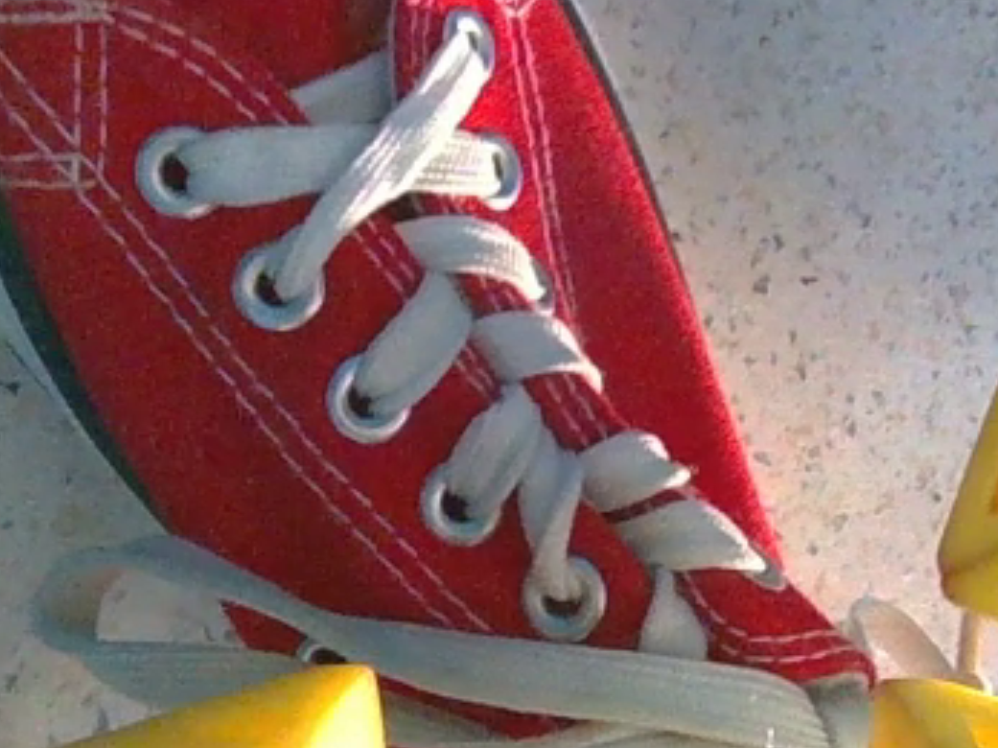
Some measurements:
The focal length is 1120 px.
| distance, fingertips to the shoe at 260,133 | 7.4cm |
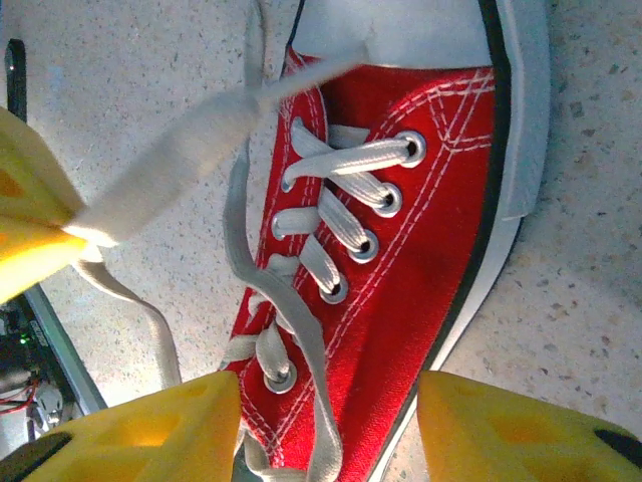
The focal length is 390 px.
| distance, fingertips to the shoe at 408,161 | 6.4cm |
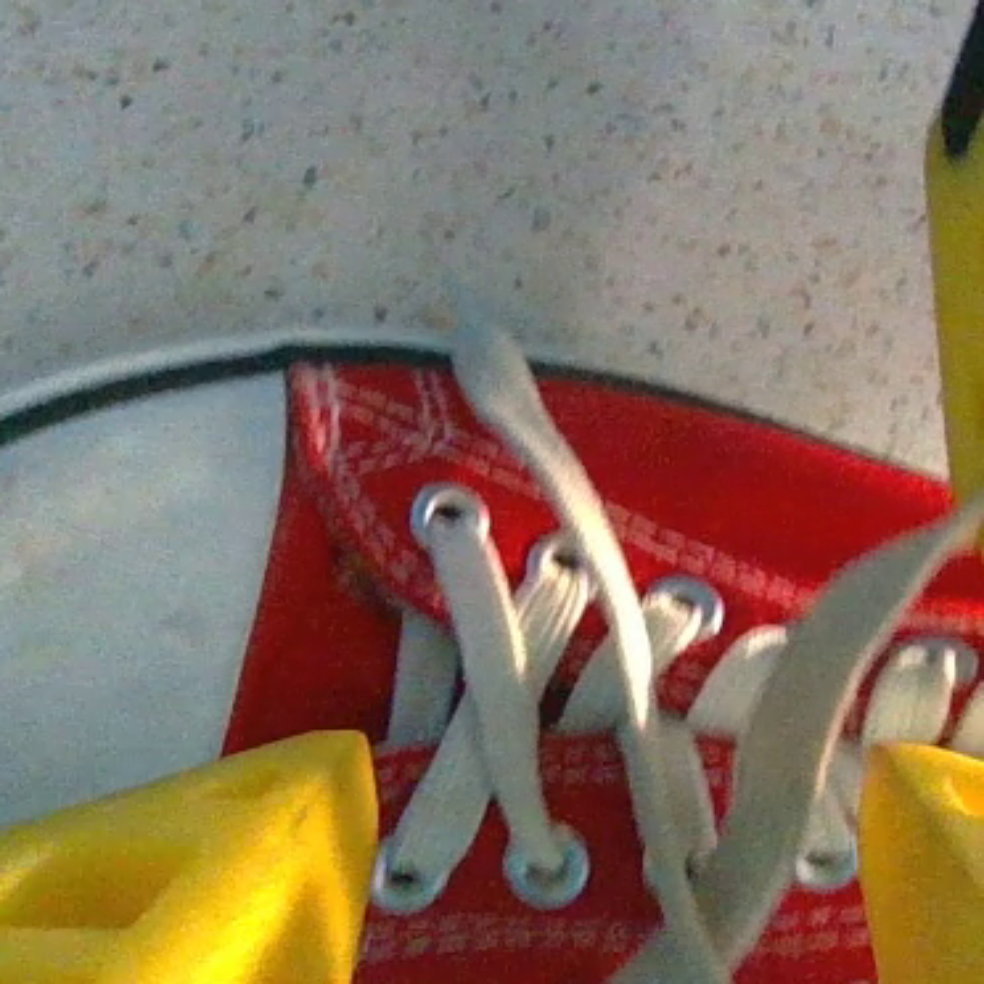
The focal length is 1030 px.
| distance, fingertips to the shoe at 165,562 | 5.8cm |
